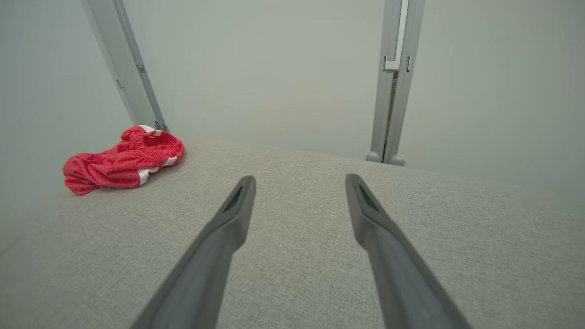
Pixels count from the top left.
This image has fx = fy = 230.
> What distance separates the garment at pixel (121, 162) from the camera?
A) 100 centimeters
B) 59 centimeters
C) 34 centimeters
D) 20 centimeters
C)
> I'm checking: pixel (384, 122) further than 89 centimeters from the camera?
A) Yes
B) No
B)
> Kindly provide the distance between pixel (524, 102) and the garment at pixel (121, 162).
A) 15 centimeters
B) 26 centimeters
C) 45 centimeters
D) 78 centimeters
D)
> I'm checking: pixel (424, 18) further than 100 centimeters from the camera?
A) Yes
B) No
B)
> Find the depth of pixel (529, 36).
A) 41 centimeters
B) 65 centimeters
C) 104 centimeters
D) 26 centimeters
A)
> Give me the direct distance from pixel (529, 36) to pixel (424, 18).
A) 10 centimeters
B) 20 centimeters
B)
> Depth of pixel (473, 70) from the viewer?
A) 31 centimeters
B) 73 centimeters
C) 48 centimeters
C)
